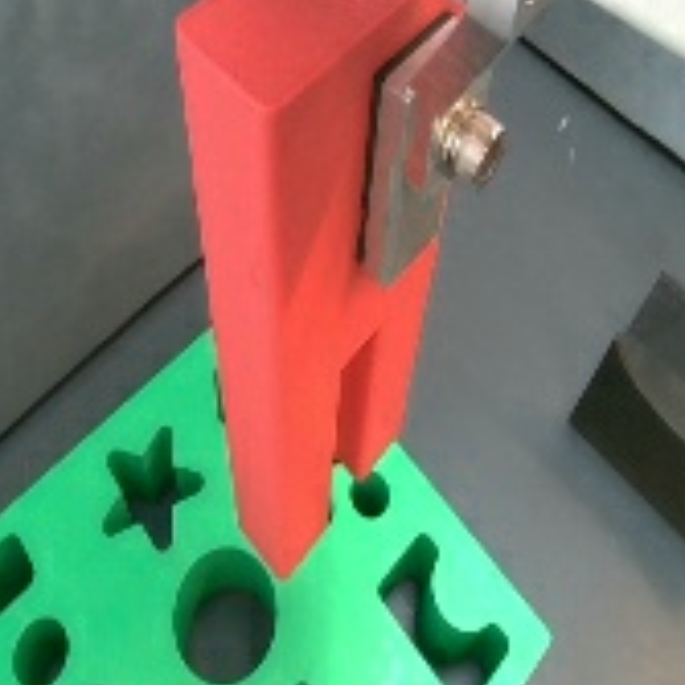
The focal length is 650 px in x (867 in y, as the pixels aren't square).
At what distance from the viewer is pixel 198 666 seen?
0.358 meters

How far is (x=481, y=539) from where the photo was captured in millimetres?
407

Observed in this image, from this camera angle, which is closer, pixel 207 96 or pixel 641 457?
pixel 207 96

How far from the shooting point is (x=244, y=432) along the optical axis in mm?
186

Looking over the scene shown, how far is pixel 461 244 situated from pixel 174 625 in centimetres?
30.6

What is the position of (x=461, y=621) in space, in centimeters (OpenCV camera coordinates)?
(6.0, 10.7, 33.4)

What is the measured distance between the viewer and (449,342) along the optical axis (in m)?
0.469

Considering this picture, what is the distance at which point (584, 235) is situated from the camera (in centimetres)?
52.2

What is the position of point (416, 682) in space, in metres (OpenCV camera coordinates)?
(0.036, 0.125, 0.320)

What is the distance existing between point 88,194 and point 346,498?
22.8 centimetres

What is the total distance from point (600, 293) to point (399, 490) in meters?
0.232

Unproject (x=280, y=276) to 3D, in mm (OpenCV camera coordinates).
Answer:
(-13, -10, 130)

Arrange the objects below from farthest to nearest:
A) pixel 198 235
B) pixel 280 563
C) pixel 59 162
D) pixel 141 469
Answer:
1. pixel 198 235
2. pixel 59 162
3. pixel 141 469
4. pixel 280 563

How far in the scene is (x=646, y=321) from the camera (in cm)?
47.0

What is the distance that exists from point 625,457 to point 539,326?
0.094 metres

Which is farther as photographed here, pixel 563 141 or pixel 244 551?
pixel 563 141

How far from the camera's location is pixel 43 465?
40.0cm

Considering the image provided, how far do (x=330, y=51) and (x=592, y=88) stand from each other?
0.554m

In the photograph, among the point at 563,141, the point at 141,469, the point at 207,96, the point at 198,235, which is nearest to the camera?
the point at 207,96

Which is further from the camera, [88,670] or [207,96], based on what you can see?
[88,670]

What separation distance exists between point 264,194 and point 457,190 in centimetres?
43.7

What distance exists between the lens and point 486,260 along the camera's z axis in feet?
1.652

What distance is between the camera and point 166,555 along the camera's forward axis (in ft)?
1.097
